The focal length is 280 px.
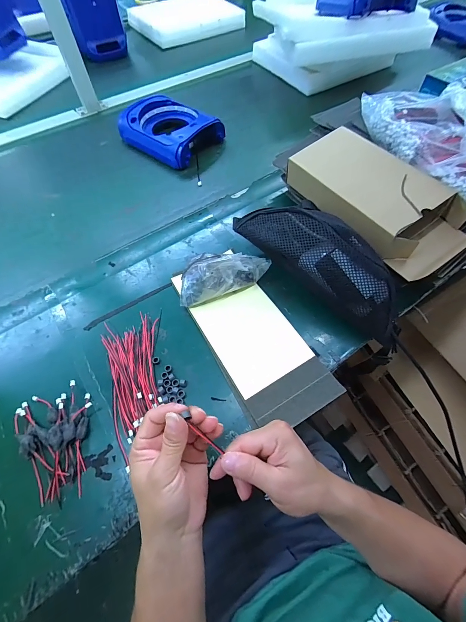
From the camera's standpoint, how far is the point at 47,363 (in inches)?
16.39

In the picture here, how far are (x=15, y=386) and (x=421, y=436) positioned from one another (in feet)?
2.81

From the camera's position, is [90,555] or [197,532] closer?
[197,532]

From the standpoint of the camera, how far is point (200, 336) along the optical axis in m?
0.43

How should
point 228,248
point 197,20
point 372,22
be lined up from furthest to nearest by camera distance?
1. point 197,20
2. point 372,22
3. point 228,248

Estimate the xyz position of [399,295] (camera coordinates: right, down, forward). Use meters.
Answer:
(0.270, -0.026, 0.457)

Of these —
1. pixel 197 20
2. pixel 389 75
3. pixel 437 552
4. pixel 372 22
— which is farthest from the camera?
pixel 197 20

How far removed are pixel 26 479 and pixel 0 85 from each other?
38.30 inches

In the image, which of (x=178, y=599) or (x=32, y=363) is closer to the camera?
(x=178, y=599)

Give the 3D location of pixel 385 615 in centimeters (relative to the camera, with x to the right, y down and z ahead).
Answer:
(14.2, 28.3, 26.2)

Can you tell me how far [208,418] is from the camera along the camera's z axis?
0.859 feet

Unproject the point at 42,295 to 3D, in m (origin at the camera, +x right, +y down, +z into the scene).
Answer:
(-0.322, -0.026, 0.478)

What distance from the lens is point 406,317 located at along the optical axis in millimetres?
794

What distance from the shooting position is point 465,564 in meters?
0.29

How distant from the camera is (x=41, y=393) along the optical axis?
393 millimetres

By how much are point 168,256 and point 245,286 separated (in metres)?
0.16

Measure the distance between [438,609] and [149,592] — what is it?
278 mm

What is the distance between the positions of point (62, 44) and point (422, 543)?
1074mm

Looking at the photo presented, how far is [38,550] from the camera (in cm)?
30.6

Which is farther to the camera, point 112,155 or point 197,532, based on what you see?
point 112,155

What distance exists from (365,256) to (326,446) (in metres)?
0.35

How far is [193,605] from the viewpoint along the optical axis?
24.7cm

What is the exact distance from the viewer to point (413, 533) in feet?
0.98
